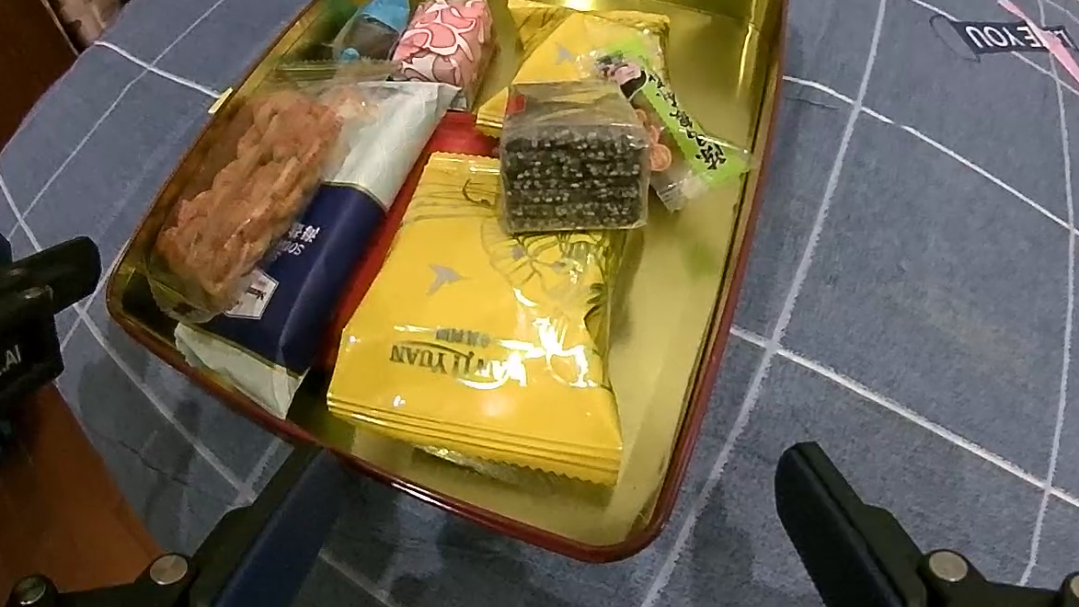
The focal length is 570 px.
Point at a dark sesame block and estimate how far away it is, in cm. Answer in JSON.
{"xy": [576, 168], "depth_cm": 13.8}
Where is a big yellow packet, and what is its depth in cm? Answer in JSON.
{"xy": [484, 329], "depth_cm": 13.6}
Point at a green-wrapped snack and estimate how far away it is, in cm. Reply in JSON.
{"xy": [686, 127], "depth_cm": 17.1}
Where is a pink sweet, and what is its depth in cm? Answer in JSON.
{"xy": [447, 40], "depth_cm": 21.0}
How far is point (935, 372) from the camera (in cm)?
16.5
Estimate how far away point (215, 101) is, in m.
0.245
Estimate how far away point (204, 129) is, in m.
0.166
